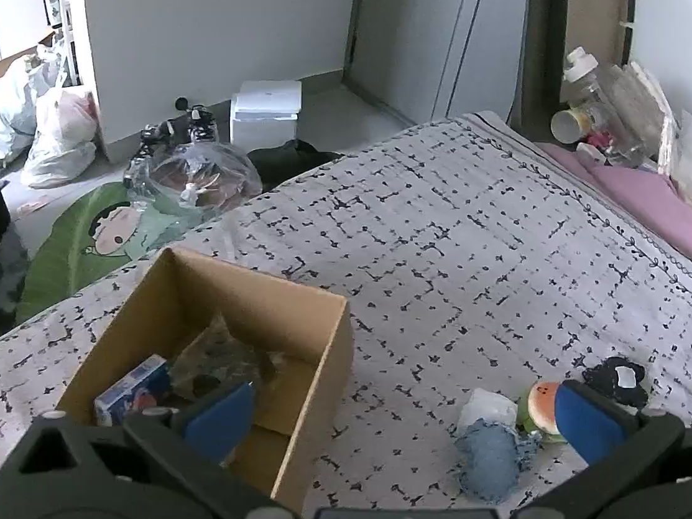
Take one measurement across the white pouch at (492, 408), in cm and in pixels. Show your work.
Actual span ≈ 4.4 cm
Opposite edges: (461, 410), (517, 408)
Span in pixels = √((517 - 461)² + (410 - 408)²) = 56 px
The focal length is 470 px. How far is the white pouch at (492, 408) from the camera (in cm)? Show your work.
Distance = focal length · actual span / span in pixels = 470 · 4.4 / 56 = 36.9 cm
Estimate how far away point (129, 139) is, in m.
1.141
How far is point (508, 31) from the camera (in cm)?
109.7
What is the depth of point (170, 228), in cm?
100.3
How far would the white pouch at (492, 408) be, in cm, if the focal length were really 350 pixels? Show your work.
Distance = focal length · actual span / span in pixels = 350 · 4.4 / 56 = 27.5 cm
